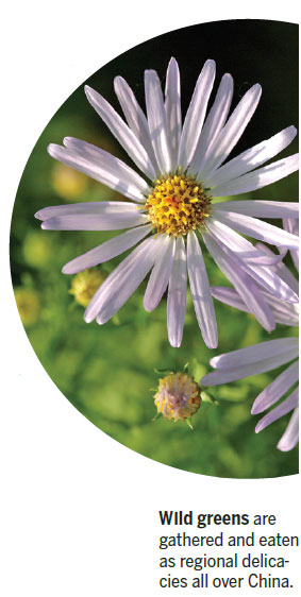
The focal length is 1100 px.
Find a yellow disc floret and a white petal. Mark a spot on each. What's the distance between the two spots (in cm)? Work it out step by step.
Yellow disc floret: pixel (178, 205), depth ≈ 14.6 cm
White petal: pixel (201, 291), depth ≈ 14.6 cm
Difference in the image plane ≈ 1.2 cm
Depth difference = 14.6 − 14.6 = 0.0 cm
Total distance = √(difference in the image plane² + depth difference²) = √(1.2² + 0.0²) = 1.2 cm
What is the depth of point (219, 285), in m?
0.15
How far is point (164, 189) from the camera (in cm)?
14.7
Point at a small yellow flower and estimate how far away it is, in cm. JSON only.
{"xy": [178, 396], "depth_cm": 14.7}
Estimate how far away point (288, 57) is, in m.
0.15
